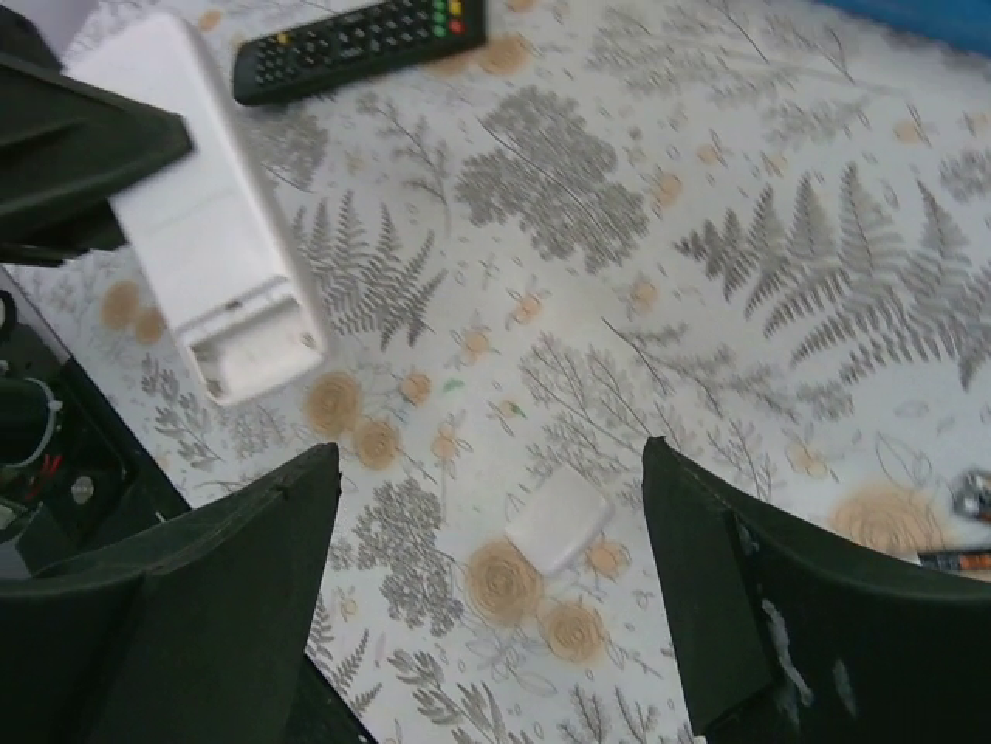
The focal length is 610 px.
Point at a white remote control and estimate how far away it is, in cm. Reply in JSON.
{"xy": [205, 225], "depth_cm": 20.7}
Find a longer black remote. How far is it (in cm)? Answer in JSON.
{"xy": [304, 61], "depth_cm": 40.1}
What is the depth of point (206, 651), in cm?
8.2
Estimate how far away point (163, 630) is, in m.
0.071
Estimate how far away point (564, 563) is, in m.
0.293
